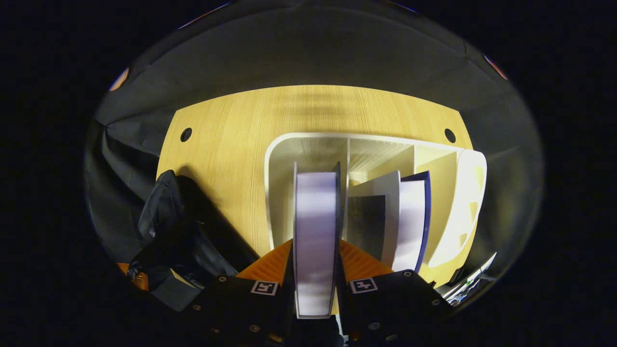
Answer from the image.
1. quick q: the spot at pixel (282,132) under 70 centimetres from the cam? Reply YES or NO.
YES.
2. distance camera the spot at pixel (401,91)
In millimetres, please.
Around 329 millimetres.
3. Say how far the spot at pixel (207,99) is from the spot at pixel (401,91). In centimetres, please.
Around 61.7 centimetres.
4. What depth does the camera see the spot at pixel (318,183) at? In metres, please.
Around 0.125 metres.
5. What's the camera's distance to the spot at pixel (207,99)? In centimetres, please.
Around 36.6 centimetres.
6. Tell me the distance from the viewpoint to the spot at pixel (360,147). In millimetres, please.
Around 174 millimetres.
